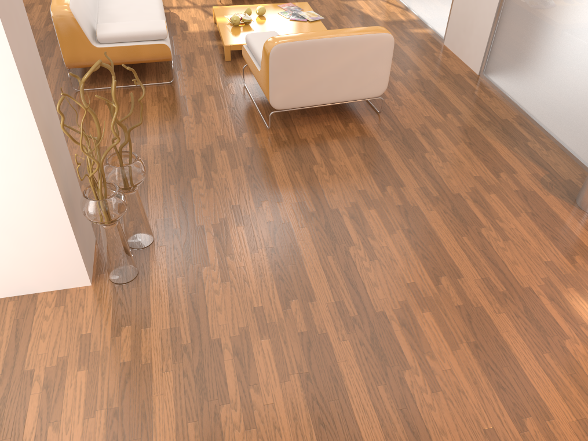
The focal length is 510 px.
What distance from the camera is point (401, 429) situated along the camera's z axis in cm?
205

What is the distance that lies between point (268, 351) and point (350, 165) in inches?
61.4

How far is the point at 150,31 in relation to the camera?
402 cm

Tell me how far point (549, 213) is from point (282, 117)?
1960 mm

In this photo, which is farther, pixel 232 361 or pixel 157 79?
pixel 157 79

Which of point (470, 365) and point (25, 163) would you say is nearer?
point (25, 163)

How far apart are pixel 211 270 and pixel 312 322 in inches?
24.1

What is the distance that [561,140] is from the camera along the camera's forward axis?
145 inches

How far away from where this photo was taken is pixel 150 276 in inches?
104

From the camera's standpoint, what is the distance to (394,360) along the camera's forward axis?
2298 mm

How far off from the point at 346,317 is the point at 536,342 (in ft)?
2.91

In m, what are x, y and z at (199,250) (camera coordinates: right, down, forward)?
(-0.51, 0.16, 2.79)

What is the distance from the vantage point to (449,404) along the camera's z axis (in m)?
2.14

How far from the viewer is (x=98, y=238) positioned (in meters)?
2.84

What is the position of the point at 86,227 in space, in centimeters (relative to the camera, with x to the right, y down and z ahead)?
(-106, 4, 262)

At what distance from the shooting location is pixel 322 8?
18.9ft

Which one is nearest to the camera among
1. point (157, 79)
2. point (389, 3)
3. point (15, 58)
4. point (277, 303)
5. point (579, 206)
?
point (15, 58)

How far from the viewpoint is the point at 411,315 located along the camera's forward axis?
2.49 m

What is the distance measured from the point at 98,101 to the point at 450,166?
2.70m

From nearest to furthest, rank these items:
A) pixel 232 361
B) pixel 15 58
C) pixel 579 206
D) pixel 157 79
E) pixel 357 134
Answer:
1. pixel 15 58
2. pixel 232 361
3. pixel 579 206
4. pixel 357 134
5. pixel 157 79

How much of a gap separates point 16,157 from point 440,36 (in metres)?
4.32

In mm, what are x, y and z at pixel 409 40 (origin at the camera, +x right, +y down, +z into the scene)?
(1152, -1786, 5111)

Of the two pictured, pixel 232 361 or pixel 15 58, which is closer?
pixel 15 58
